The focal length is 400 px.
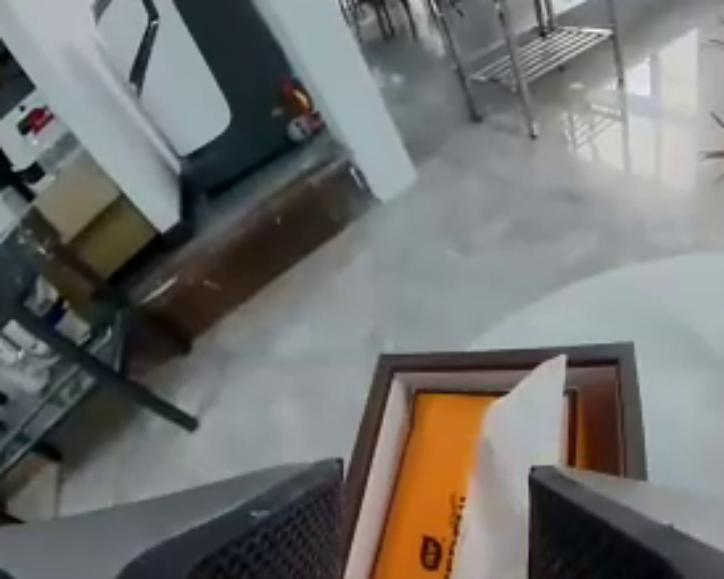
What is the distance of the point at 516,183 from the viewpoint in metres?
1.41

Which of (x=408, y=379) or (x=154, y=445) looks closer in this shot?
(x=408, y=379)

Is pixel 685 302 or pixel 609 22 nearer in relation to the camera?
pixel 685 302

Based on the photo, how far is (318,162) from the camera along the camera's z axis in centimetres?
162.2

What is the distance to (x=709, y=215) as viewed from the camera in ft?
3.05

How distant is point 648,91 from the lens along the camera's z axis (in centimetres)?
140.6

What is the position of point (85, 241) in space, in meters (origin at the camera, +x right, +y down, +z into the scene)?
(-1.171, -0.188, 1.549)

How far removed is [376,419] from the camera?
0.610 ft

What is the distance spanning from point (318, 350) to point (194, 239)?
0.79m

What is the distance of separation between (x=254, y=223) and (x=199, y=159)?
51.7 centimetres

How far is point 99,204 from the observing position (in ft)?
4.91

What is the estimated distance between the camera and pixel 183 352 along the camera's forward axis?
5.562 feet

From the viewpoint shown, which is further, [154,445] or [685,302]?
[154,445]

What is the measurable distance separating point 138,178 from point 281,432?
3.832 feet

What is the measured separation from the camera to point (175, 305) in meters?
1.62

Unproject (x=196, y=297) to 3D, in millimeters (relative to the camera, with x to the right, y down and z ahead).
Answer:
(-689, 36, 1637)

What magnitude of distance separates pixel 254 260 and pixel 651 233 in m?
1.47

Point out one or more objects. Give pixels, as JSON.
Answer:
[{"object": "white tissue", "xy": [506, 556]}]
